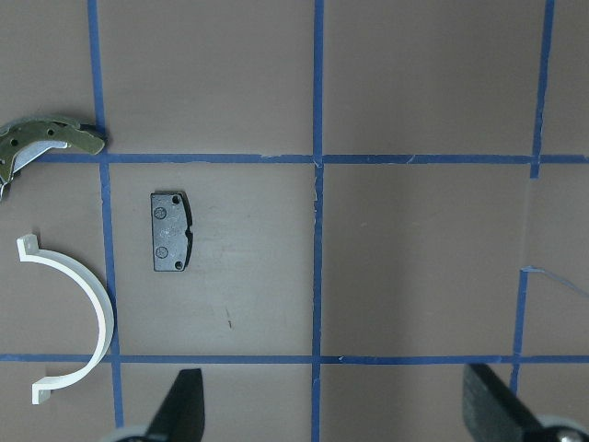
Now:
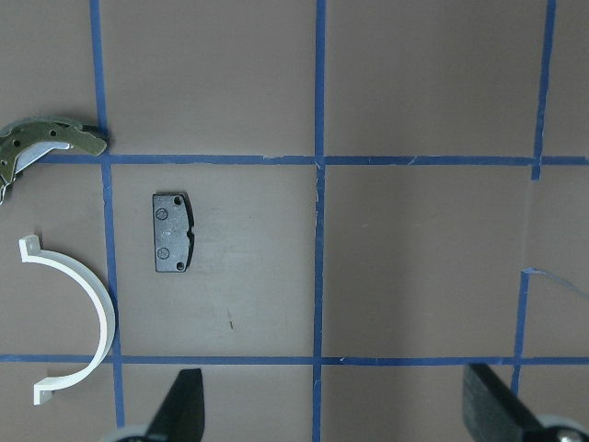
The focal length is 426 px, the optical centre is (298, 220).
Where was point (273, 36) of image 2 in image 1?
[271, 34]
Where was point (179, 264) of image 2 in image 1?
[178, 263]
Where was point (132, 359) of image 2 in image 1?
[130, 358]
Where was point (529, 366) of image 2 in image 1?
[528, 364]
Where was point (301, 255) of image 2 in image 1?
[300, 254]
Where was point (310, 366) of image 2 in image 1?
[309, 365]
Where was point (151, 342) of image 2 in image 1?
[150, 341]
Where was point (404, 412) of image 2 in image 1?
[403, 411]
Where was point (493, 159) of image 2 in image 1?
[492, 158]
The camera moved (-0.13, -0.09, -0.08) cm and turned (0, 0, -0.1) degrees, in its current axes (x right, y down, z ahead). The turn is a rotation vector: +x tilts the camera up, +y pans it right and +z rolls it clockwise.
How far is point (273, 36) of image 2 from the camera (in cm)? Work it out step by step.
In image 1: (271, 34)
Lens distortion: small
With the camera's turn undone = (271, 34) rotated by (0, 0, 0.1) degrees = (271, 34)
Parallax in x = 271 - 273 = -2 px, too small to triangulate
Depth: about 45.4 cm
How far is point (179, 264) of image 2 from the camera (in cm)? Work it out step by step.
In image 1: (178, 263)
Lens distortion: small
With the camera's turn undone = (178, 263) rotated by (0, 0, 0.1) degrees = (178, 263)
Parallax in x = 178 - 179 = -1 px, too small to triangulate
Depth: about 48.5 cm
